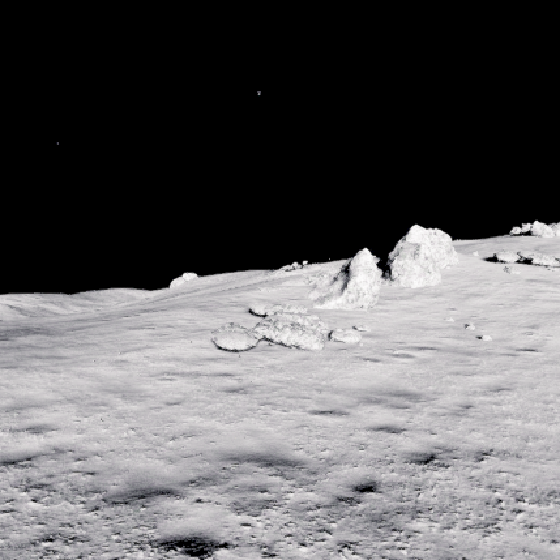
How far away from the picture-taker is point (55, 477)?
5663 millimetres

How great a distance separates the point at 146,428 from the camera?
23.7 ft

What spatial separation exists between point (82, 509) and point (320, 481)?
2.86 meters

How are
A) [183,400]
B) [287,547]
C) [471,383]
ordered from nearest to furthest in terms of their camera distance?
[287,547] < [183,400] < [471,383]

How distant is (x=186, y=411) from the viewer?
7.96 m

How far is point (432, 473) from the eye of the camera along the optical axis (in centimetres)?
606

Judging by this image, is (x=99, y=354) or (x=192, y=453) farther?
(x=99, y=354)

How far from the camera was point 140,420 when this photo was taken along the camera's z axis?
753cm

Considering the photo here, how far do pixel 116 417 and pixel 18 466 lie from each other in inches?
72.9

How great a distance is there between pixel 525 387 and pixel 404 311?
741cm

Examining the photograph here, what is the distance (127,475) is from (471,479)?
15.2 feet

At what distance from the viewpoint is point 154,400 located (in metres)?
8.49

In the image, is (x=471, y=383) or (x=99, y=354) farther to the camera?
(x=99, y=354)

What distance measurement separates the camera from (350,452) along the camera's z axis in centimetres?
661

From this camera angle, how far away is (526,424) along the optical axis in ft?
25.8

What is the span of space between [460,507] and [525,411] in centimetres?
411

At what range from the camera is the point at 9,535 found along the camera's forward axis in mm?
4444

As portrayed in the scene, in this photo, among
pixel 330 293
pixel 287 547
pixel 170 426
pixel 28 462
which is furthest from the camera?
pixel 330 293

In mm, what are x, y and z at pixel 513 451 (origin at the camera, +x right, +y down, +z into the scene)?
(3726, 2707, 6851)

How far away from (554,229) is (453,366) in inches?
2712

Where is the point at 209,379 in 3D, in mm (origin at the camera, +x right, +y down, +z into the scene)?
(-1623, 2271, 9892)

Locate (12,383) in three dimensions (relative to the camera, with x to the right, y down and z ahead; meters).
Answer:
(-5.76, 2.20, 9.27)

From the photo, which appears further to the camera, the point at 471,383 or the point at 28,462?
the point at 471,383
